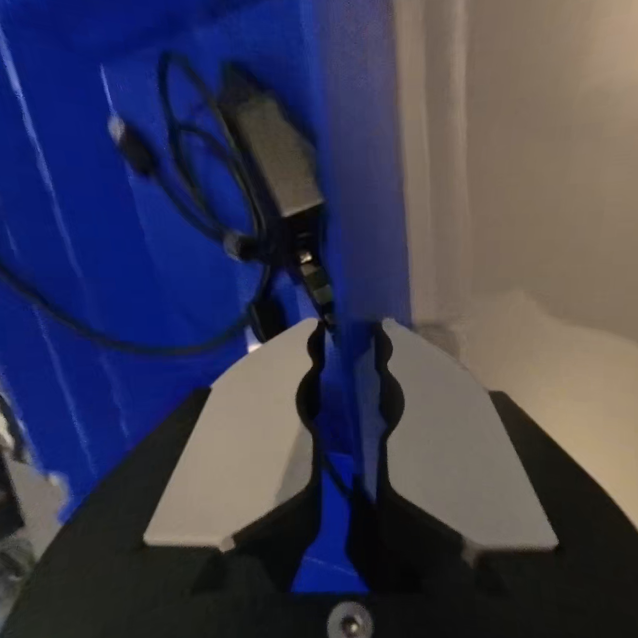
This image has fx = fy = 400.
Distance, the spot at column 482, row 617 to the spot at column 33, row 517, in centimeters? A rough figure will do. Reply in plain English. Straight-line distance, the spot at column 482, row 617 to the spot at column 33, row 517: 67 centimeters.
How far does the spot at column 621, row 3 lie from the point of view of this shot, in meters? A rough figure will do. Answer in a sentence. The distance from the camera to the spot at column 621, row 3 is 0.14 meters.
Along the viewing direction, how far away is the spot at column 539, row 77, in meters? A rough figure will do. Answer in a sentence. From the lens, the spot at column 539, row 77 is about 0.16 meters away.
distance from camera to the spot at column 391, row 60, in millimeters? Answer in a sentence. In camera coordinates, the spot at column 391, row 60 has a depth of 171 millimeters.
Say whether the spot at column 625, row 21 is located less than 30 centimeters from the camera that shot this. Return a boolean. True
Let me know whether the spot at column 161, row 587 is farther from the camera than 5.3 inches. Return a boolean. False
